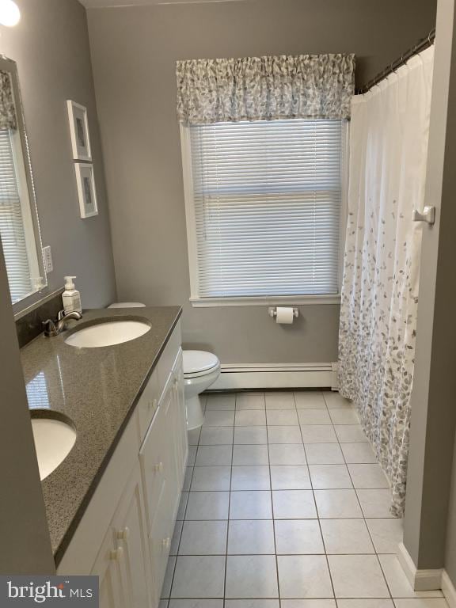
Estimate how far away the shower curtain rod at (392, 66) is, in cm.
202.5
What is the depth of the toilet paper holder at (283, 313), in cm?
327.1
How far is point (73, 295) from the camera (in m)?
2.279
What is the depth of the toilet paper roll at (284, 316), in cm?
322.9
